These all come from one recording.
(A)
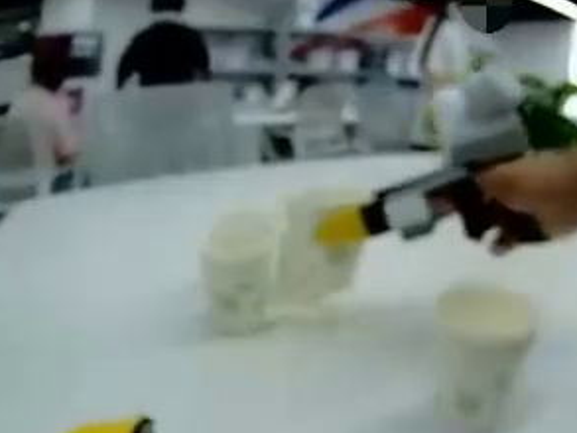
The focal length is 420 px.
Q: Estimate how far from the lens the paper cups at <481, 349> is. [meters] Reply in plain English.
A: Around 0.217m.
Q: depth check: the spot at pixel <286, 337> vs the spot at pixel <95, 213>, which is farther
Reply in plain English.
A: The more distant is the spot at pixel <95, 213>.
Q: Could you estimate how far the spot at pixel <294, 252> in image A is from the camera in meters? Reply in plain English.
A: The camera is 0.363m from the spot at pixel <294, 252> in image A.
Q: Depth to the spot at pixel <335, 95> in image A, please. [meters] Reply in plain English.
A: Close to 3.059m.
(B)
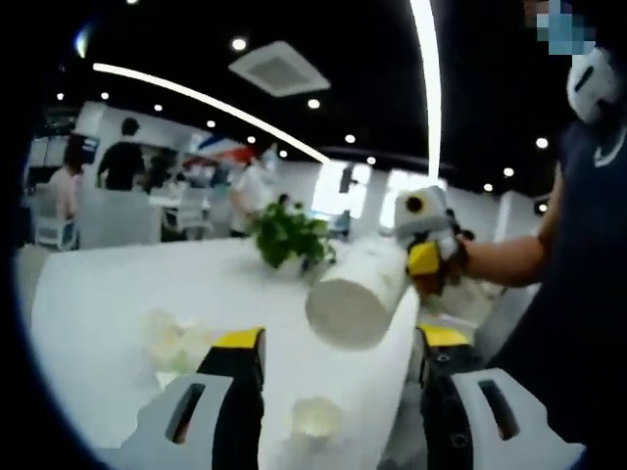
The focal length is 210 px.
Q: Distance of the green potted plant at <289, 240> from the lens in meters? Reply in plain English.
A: Close to 0.770m.
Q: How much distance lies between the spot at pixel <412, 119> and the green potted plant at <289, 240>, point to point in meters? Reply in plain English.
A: That's roughly 3.615m.
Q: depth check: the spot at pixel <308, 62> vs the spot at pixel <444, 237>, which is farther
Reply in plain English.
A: Farther: the spot at pixel <308, 62>
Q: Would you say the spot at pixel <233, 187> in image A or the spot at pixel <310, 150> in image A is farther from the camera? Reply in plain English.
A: Looks like the spot at pixel <310, 150> in image A.
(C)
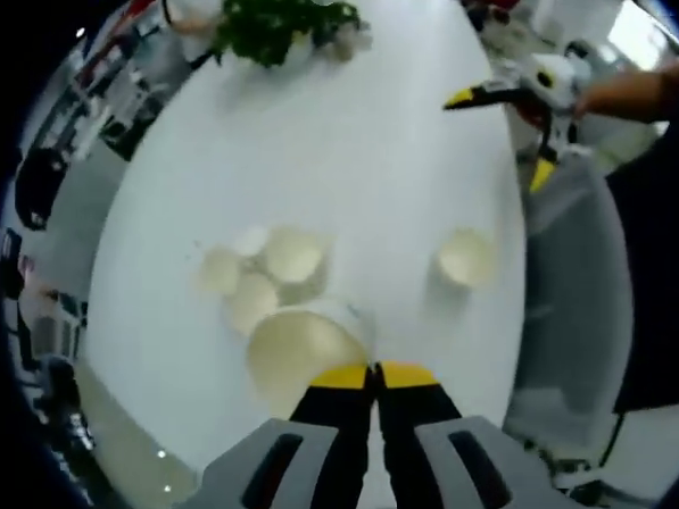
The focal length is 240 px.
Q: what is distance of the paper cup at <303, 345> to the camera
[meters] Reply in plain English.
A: Its depth is about 0.100m.
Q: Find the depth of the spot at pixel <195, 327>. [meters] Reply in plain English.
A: About 0.382m from the camera.
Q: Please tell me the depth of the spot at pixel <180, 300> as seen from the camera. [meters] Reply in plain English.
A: The spot at pixel <180, 300> sits about 0.403m away.
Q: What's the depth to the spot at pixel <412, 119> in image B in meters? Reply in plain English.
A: Roughly 3.154m from the viewpoint.
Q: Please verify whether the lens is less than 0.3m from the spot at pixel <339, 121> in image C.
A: no
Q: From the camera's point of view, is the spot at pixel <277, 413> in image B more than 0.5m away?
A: no
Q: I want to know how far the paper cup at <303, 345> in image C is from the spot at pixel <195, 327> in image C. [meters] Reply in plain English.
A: My estimate is 0.391m.
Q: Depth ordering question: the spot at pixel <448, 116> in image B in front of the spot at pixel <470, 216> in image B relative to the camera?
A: yes
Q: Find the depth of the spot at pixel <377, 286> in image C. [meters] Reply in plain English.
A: The spot at pixel <377, 286> in image C sits about 0.347m away.
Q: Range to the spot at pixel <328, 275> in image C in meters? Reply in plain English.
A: Roughly 0.364m from the viewpoint.
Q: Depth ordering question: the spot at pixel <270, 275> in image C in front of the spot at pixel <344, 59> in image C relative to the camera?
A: yes
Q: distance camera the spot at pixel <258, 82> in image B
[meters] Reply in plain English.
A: Approximately 1.926m.
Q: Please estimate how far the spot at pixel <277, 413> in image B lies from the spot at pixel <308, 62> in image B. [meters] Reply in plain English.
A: Best guess: 2.442m.
